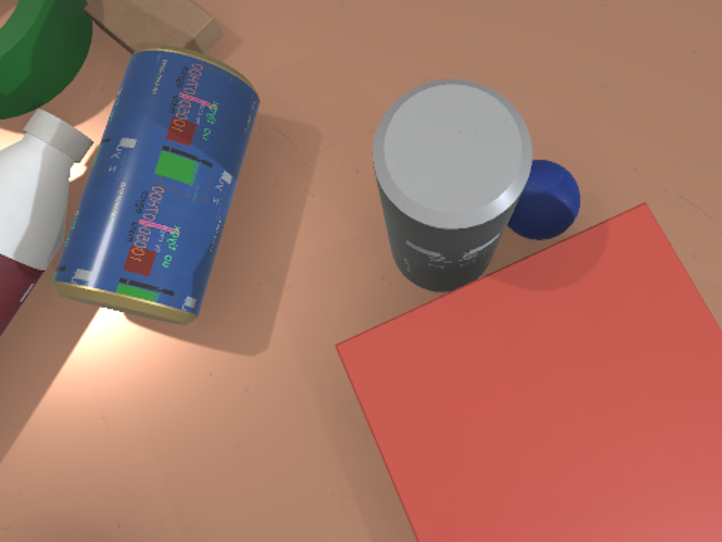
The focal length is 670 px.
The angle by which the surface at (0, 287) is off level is 70°.
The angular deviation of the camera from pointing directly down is 12°.
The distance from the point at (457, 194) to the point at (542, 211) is 10.9 centimeters.
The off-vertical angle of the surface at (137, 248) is 69°.
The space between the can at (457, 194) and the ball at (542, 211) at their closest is 0.4 centimeters.
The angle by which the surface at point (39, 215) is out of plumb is 22°.
